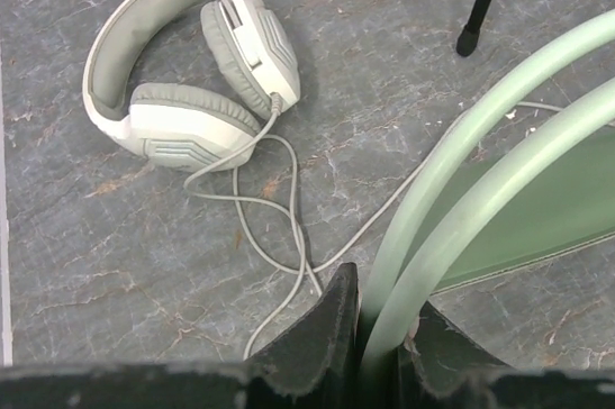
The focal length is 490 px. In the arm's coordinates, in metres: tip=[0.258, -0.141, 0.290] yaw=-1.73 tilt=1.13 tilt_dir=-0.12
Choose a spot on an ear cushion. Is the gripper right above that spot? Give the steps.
Ear cushion: pixel (182, 96)
Spot straight below the gripper: (407, 313)
Gap right in the picture: about -0.166 m
Gap up in the picture: about 0.162 m
Picture right, in the arm's axes = (cos(yaw), sin(yaw)) = (cos(-1.73), sin(-1.73)) = (-0.159, -0.987)
Picture up, in the arm's axes = (-sin(yaw), cos(yaw)) = (0.987, -0.159)
Move = gap right * picture right + gap up * picture up = -0.166 * (-0.159, -0.987) + 0.162 * (0.987, -0.159) = (0.186, 0.138) m
Target = tip + move = (0.258, -0.141) + (0.186, 0.138) = (0.444, -0.003) m
Distance to move = sqrt(0.186^2 + 0.138^2) = 0.232 m
Lined up (within 0.02 m)? 0.232 >= 0.02, so no
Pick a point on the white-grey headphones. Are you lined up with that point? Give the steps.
White-grey headphones: pixel (182, 126)
Spot straight below the gripper: (407, 313)
Gap right in the picture: about -0.165 m
Gap up in the picture: about 0.139 m
Picture right, in the arm's axes = (cos(yaw), sin(yaw)) = (cos(-1.73), sin(-1.73)) = (-0.159, -0.987)
Picture up, in the arm's axes = (-sin(yaw), cos(yaw)) = (0.987, -0.159)
Move = gap right * picture right + gap up * picture up = -0.165 * (-0.159, -0.987) + 0.139 * (0.987, -0.159) = (0.163, 0.141) m
Target = tip + move = (0.258, -0.141) + (0.163, 0.141) = (0.421, 0.000) m
Distance to move = sqrt(0.163^2 + 0.141^2) = 0.216 m
Lined up (within 0.02 m)? 0.216 >= 0.02, so no
